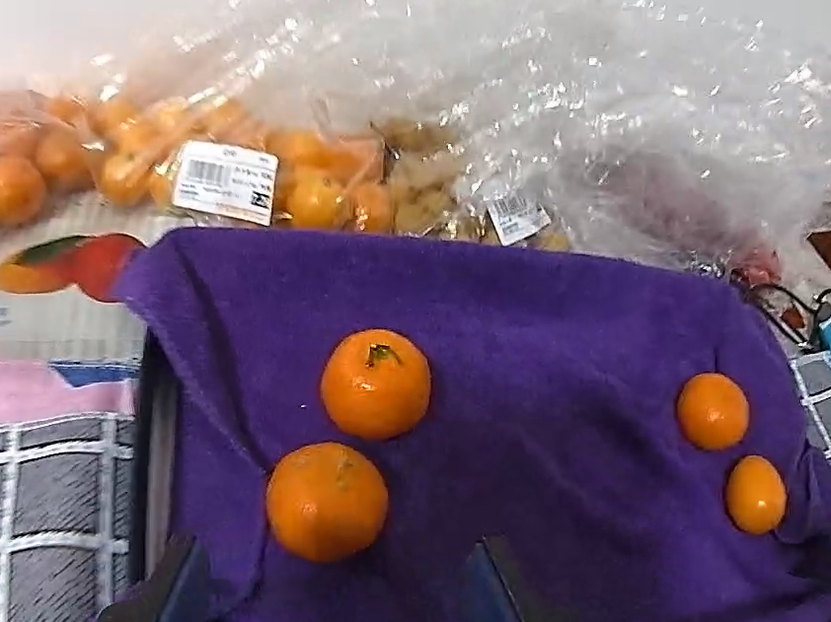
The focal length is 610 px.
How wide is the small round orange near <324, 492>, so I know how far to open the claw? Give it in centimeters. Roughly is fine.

4

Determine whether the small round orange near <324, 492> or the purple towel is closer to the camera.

small round orange

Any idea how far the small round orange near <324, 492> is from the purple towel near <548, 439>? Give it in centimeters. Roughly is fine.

12

